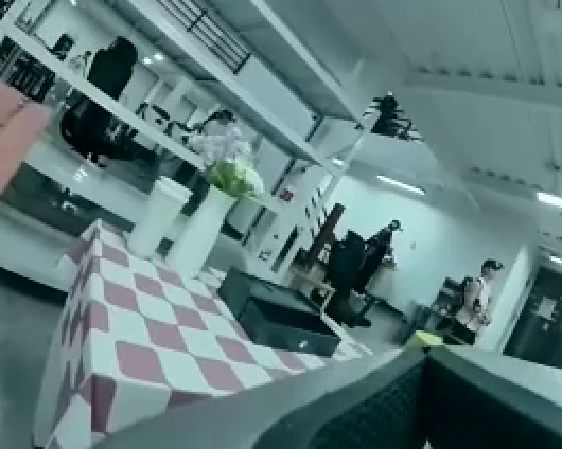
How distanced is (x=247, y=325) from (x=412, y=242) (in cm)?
483.5

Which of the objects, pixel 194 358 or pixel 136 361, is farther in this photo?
pixel 194 358

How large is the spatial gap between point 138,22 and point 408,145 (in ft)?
14.268

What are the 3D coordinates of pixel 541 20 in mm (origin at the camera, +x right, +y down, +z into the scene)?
(1305, -1133, 1121)

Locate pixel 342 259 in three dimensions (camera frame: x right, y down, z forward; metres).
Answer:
(0.541, 0.325, 2.936)

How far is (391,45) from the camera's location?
2.659 m

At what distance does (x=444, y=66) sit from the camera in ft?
8.242

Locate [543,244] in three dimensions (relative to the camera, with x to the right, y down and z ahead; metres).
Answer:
(4.051, 0.432, 3.930)

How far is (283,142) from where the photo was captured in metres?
2.336

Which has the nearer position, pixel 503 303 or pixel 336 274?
pixel 336 274

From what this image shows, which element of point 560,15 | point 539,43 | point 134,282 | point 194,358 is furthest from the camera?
point 539,43

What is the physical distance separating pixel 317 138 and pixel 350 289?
4.455 feet

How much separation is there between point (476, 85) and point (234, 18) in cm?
203.7

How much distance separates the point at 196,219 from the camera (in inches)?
34.96

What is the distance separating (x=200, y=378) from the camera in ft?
1.629

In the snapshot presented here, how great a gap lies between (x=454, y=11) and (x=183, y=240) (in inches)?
93.81

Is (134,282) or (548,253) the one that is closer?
(134,282)

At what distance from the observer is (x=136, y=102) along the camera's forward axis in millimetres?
6408

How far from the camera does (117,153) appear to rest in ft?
8.909

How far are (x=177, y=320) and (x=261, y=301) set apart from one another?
8.87 inches

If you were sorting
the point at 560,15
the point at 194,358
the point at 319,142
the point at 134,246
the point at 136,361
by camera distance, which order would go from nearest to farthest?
the point at 136,361 → the point at 194,358 → the point at 134,246 → the point at 560,15 → the point at 319,142

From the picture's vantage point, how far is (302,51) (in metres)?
1.796

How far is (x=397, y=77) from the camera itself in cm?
287.8
